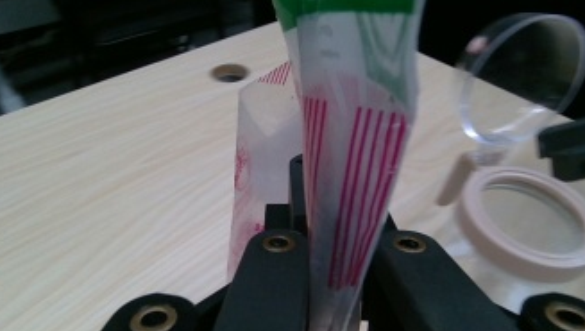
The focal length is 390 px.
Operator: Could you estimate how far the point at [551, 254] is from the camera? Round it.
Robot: 21 centimeters, roughly.
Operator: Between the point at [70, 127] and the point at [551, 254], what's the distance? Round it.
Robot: That's roughly 44 centimeters.
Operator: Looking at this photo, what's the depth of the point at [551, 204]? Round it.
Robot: 24 centimeters.
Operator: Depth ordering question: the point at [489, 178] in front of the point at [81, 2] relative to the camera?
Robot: yes
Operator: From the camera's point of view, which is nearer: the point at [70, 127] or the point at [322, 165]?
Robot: The point at [322, 165] sits closer.
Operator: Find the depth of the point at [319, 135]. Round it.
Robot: Close to 7 centimeters.
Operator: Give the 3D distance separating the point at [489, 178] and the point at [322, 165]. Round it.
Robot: Somewhere around 22 centimeters.
